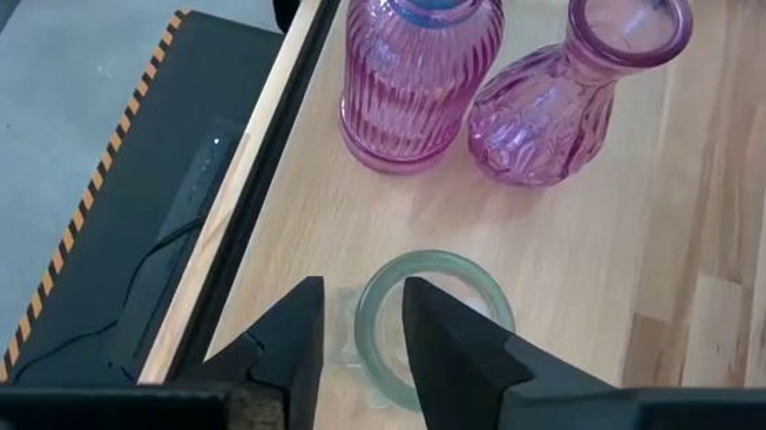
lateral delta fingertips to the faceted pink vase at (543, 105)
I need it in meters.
right 0.076 meters
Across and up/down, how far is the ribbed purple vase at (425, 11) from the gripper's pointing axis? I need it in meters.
right 0.022 meters, up 0.070 meters
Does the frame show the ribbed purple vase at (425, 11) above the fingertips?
yes
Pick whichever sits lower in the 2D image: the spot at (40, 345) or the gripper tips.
the spot at (40, 345)
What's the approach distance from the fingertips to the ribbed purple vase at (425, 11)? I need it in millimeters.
approximately 67 millimeters
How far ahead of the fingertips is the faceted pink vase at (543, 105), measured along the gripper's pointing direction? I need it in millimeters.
approximately 87 millimeters
